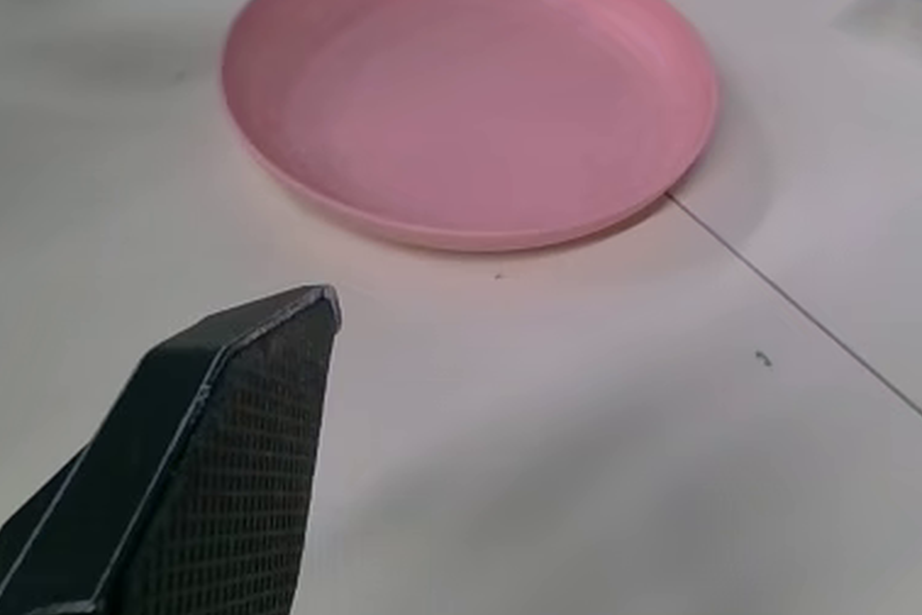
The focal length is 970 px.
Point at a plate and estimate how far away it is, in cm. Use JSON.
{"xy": [459, 91], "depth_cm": 40.9}
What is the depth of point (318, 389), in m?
0.10
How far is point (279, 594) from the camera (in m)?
0.08
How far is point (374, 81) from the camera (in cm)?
40.6
